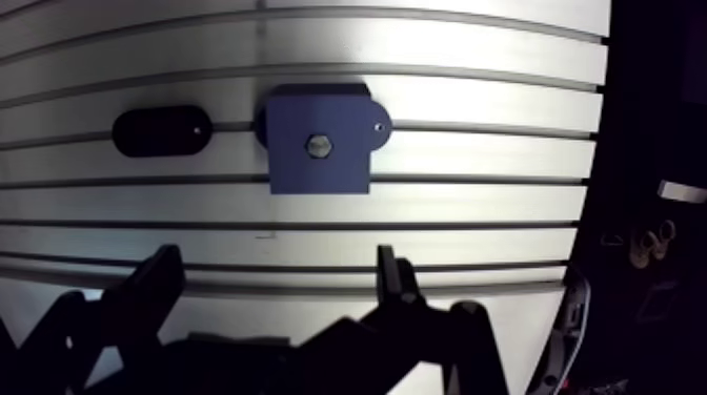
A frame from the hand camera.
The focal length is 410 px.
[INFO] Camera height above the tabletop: 35 cm
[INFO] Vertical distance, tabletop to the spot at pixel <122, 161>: 0 cm
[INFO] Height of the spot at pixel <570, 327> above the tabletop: 2 cm
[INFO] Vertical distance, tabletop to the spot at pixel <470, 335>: 27 cm
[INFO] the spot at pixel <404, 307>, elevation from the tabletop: 25 cm
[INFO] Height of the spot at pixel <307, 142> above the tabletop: 7 cm
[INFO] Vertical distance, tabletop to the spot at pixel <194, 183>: 0 cm
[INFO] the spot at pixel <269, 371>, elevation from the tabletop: 29 cm
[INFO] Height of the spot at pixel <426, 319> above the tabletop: 25 cm
